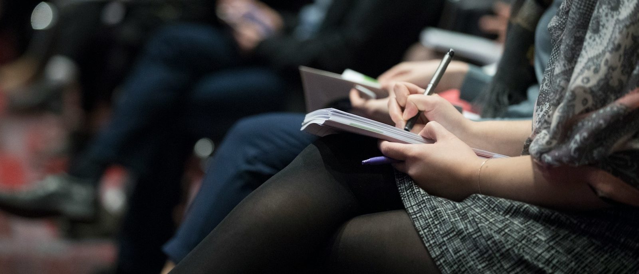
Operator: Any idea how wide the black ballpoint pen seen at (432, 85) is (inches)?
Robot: 0.4 inches
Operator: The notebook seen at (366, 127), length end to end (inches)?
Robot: 9.9 inches
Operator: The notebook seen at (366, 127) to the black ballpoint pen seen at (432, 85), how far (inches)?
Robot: 6.9 inches
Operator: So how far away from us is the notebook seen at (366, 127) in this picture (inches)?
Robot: 42.6 inches
